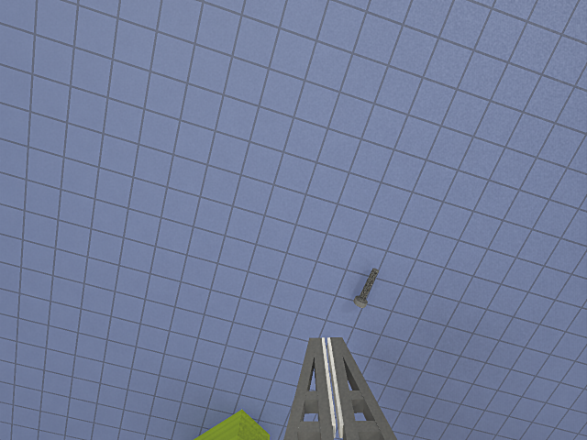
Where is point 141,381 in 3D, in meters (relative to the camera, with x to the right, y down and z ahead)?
(-0.098, 0.104, 0.224)

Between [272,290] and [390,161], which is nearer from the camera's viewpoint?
[390,161]

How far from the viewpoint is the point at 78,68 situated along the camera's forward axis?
0.537 ft

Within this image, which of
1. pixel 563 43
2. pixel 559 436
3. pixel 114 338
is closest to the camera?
pixel 563 43

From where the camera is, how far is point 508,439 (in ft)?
0.789

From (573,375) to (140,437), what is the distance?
289 mm

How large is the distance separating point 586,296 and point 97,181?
282 mm

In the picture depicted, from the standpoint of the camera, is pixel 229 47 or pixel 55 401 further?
pixel 55 401

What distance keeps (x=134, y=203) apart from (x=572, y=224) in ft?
0.775

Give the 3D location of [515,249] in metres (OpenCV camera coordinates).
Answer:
(0.123, 0.017, 0.194)

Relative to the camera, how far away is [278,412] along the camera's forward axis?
23.3cm

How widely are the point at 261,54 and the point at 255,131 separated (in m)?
0.035

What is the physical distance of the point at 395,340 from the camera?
214mm

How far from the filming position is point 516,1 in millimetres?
154

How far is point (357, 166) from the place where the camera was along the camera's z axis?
7.03 inches

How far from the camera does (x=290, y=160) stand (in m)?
0.178

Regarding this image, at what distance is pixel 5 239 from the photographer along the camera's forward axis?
19.2 cm
